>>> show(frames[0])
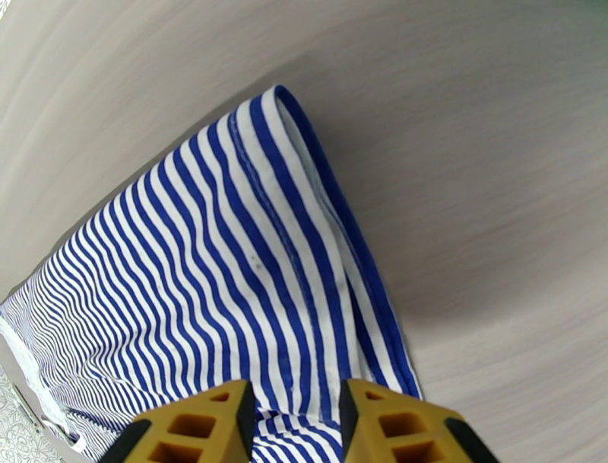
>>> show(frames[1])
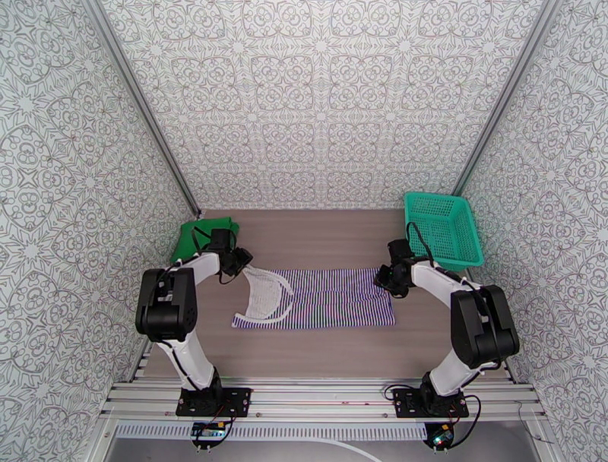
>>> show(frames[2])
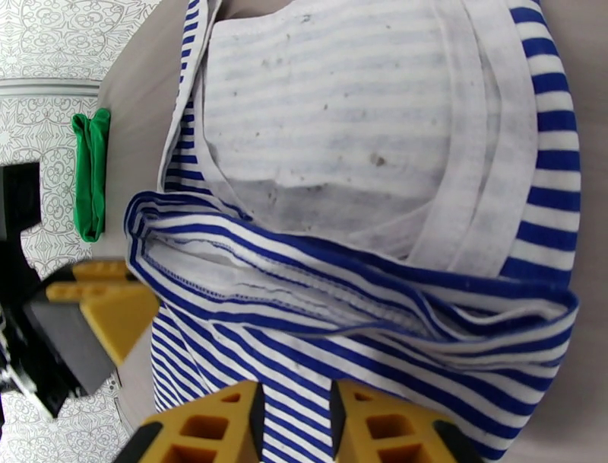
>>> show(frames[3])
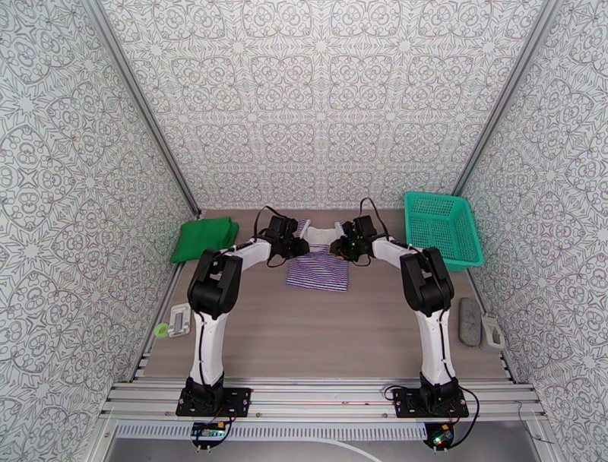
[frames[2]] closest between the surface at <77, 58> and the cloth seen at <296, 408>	The cloth seen at <296, 408>.
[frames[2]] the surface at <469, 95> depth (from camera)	8 cm.
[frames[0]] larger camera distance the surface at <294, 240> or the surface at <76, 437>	The surface at <76, 437>.
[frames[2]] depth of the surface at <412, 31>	8 cm.
